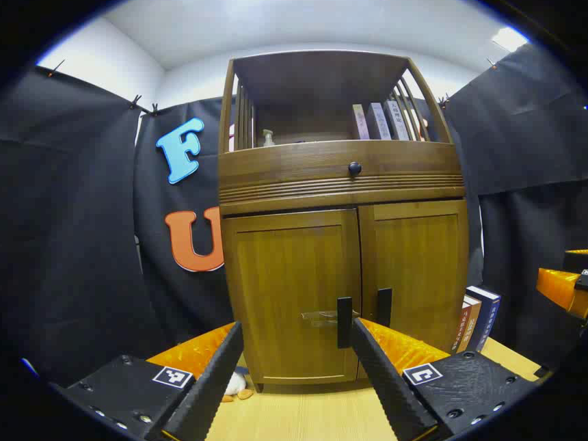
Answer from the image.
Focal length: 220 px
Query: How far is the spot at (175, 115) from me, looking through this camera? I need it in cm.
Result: Somewhere near 89.4 cm.
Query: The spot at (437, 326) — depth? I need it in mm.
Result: Somewhere near 385 mm.
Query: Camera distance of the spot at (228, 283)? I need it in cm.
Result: Around 42.3 cm.
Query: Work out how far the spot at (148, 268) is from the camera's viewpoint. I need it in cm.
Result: The camera is 84.1 cm from the spot at (148, 268).
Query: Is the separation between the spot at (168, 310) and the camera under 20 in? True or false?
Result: False
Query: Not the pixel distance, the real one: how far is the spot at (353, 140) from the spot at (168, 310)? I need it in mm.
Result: Somewhere around 1082 mm.
